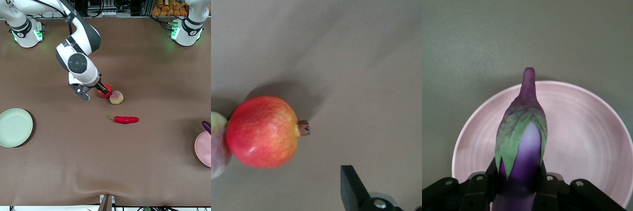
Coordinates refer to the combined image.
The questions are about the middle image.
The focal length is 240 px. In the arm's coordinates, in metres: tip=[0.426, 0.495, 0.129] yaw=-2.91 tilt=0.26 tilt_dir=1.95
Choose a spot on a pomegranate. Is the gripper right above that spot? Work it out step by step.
Pomegranate: at (263, 130)
Where the gripper would land: (272, 126)
Error right in the picture ≈ -0.008 m
Error up in the picture ≈ -0.002 m
Picture right, in the arm's axes = (cos(yaw), sin(yaw)) = (cos(-2.91), sin(-2.91)) = (-0.973, -0.230)
Picture up, in the arm's axes = (-sin(yaw), cos(yaw)) = (0.230, -0.973)
Move = error right × picture right + error up × picture up = -0.008 × (-0.973, -0.230) + (-0.002) × (0.230, -0.973) = (0.007, 0.004) m
New position = tip + move = (0.426, 0.495) + (0.007, 0.004) = (0.433, 0.499) m
Distance to move = √(0.007² + 0.004²) = 0.008 m
Lined up (within 0.02 m)? 0.008 < 0.02, so yes
